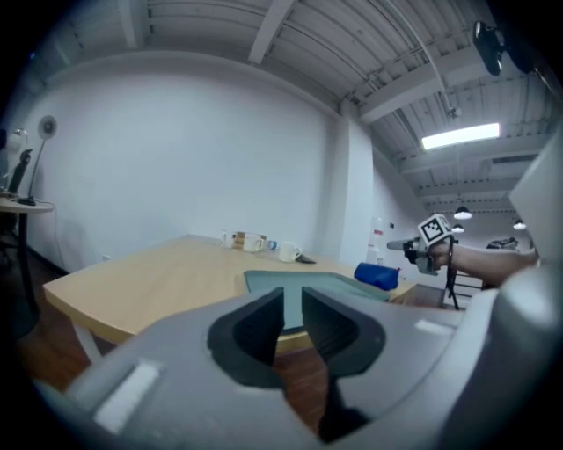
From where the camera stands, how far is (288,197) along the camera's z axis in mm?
1226

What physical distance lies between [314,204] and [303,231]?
1.010 ft

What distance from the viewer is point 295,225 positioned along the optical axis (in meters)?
1.255

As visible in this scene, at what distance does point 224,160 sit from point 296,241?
0.973 meters

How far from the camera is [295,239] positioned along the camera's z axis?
1256 millimetres

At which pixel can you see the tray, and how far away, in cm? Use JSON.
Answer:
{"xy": [339, 281], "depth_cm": 40.9}

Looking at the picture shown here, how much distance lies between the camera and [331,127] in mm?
1482

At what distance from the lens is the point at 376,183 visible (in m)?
1.905

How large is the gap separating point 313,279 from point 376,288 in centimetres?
19.2

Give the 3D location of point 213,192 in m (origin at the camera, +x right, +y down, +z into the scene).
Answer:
(-0.576, -0.239, 0.955)

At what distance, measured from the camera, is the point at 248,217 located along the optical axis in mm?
1076

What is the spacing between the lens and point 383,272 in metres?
0.356

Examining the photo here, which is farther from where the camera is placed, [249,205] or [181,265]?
[249,205]

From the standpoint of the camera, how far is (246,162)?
1.056m

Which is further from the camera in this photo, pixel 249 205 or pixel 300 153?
pixel 300 153

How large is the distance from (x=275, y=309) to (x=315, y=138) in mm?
1684

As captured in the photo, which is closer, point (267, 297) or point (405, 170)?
point (267, 297)

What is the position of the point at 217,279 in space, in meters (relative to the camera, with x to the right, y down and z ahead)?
(-0.156, 0.130, 0.268)
